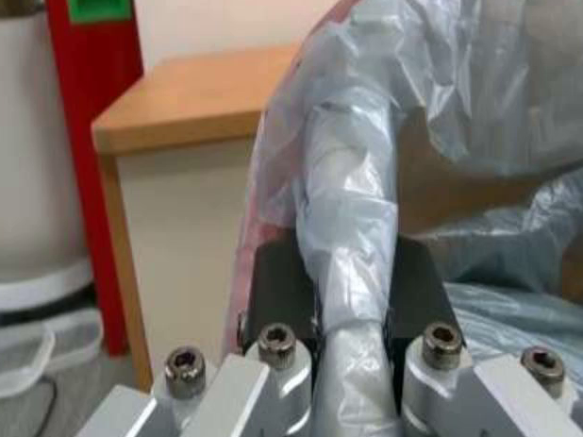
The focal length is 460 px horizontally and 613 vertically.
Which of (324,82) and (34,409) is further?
(34,409)

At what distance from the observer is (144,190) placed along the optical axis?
0.319 metres

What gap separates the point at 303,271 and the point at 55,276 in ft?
3.305

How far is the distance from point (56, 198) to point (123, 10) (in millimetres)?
352

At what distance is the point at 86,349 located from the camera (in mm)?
914

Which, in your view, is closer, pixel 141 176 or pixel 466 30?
pixel 466 30

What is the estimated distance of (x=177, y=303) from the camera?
0.348 metres

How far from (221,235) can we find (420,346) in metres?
0.258

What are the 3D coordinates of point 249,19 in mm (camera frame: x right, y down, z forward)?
(-58, -206, 639)

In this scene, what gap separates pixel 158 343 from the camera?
0.356m

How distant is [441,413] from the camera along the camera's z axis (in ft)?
0.273

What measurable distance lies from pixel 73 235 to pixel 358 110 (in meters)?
0.991

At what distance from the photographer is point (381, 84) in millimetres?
118

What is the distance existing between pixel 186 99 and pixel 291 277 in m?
0.263

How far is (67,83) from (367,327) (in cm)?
80.5

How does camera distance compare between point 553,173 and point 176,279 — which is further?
point 176,279

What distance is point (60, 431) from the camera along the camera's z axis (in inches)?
29.91

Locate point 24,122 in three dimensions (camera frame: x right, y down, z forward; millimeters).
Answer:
(-501, -136, 862)

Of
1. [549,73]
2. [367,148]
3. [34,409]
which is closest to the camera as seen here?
[367,148]

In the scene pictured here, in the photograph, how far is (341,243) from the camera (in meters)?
0.105

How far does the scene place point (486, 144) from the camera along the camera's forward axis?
13.8 centimetres

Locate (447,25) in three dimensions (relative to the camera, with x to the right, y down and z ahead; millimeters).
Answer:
(42, -38, 123)

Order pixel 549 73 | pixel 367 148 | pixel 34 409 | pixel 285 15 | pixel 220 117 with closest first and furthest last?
pixel 367 148
pixel 549 73
pixel 220 117
pixel 285 15
pixel 34 409
